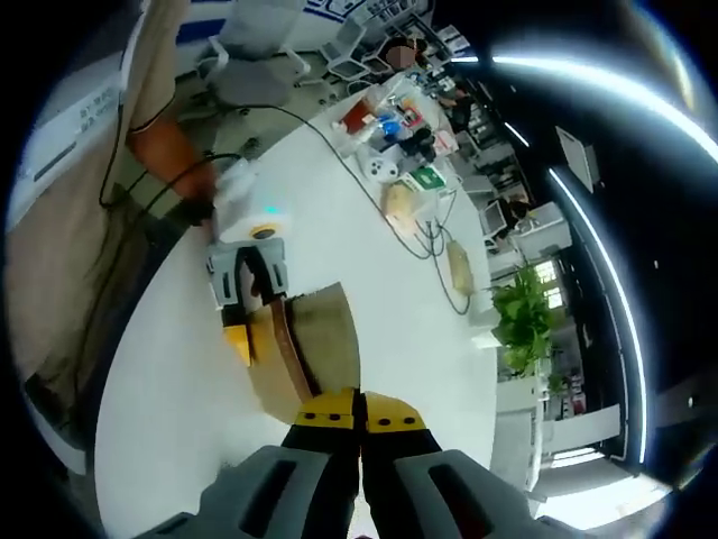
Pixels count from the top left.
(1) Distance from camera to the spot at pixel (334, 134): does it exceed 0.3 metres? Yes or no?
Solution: yes
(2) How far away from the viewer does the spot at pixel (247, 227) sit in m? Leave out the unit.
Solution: 0.191
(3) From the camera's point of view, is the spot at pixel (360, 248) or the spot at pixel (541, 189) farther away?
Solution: spot at pixel (541, 189)
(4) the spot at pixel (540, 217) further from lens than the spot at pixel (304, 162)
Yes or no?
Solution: yes
